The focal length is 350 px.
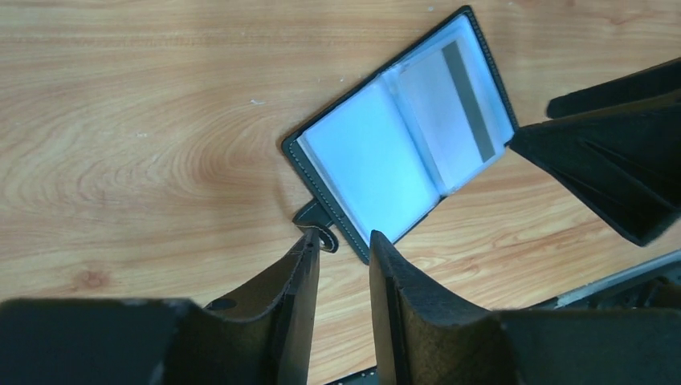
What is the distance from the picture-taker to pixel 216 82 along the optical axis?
180 millimetres

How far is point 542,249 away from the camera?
31.5 cm

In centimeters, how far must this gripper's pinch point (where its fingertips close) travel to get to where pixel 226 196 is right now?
8.2

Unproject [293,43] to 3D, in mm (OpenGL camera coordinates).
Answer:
(-30, 84, -191)

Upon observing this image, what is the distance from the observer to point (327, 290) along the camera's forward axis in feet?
0.765

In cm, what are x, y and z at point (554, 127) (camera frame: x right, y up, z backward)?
(10.4, 3.4, -17.2)

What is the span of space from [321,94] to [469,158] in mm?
114

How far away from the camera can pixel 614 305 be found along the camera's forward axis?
366mm

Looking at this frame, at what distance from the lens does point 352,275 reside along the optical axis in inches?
9.39

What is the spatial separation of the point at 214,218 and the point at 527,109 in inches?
9.58

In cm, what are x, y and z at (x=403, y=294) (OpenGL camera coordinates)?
(1.3, -2.3, -8.0)

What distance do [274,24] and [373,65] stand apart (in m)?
0.062

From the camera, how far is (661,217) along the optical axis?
0.148 metres

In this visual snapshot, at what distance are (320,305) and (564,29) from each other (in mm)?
281

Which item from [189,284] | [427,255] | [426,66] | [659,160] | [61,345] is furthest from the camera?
[427,255]

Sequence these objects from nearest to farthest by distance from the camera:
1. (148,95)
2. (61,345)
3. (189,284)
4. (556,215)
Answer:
(61,345) → (148,95) → (189,284) → (556,215)

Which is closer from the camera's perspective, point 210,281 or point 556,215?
point 210,281

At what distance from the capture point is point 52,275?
0.554ft

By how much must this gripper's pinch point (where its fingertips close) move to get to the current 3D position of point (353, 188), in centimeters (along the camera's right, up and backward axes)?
(0.6, 2.2, -6.3)

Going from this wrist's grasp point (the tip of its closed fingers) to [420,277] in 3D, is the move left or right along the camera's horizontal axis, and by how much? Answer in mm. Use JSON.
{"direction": "right", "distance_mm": 22}

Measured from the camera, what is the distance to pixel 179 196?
0.606 ft

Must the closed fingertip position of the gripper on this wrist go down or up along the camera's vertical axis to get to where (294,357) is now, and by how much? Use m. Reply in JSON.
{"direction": "down", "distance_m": 0.018}

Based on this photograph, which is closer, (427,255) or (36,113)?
(36,113)

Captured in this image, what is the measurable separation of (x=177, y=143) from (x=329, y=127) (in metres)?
0.081

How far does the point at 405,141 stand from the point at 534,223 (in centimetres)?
16.1

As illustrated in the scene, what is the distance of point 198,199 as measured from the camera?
0.619ft

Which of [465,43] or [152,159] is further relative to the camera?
[465,43]
